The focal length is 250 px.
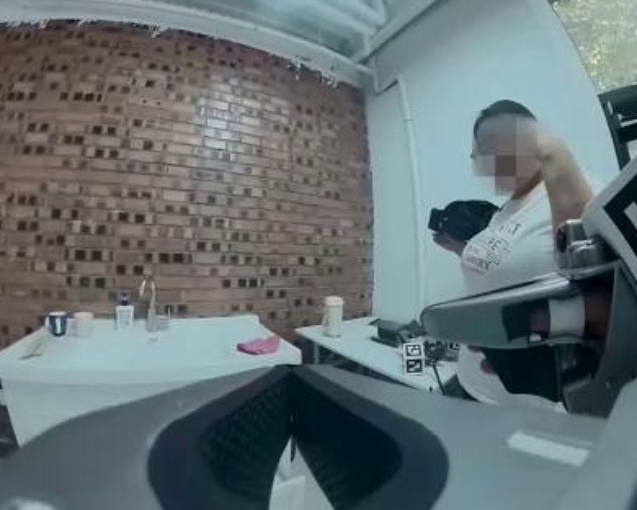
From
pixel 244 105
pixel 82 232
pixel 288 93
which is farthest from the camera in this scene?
pixel 288 93

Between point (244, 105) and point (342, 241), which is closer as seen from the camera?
point (244, 105)

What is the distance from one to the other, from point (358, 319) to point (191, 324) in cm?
95.5

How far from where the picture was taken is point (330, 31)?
63.92 inches

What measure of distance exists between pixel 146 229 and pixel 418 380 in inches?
49.16

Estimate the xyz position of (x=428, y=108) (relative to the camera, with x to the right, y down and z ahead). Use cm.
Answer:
(70.8, -90.6, 136.3)

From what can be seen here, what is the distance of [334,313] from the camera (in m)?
1.161

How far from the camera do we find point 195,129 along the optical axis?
3.596 ft

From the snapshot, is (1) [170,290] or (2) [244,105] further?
(2) [244,105]

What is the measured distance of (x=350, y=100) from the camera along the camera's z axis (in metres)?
1.705

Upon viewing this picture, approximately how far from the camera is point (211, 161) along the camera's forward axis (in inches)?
45.18

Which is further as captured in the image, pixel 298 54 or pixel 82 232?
pixel 298 54

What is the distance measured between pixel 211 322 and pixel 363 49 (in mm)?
2049

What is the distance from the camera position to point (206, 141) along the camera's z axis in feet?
3.707

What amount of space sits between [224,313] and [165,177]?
73.8 cm

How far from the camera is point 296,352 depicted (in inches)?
32.67

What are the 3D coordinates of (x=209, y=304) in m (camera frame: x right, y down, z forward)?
(-0.533, 0.251, 1.134)

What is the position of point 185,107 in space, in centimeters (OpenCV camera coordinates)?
(-68.4, -78.3, 106.0)

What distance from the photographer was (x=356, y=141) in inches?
67.37

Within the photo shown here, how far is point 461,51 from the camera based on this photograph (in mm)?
1129

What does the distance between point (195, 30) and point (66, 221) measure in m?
1.317

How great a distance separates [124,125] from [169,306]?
3.027 ft

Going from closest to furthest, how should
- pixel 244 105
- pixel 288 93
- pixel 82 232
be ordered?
1. pixel 82 232
2. pixel 244 105
3. pixel 288 93
